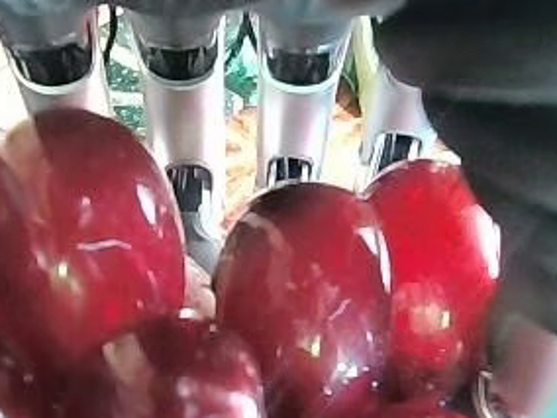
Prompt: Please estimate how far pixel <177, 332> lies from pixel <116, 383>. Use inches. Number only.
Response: 0.4

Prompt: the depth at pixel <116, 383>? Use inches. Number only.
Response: 2.5

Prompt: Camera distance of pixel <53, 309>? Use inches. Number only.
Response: 2.7

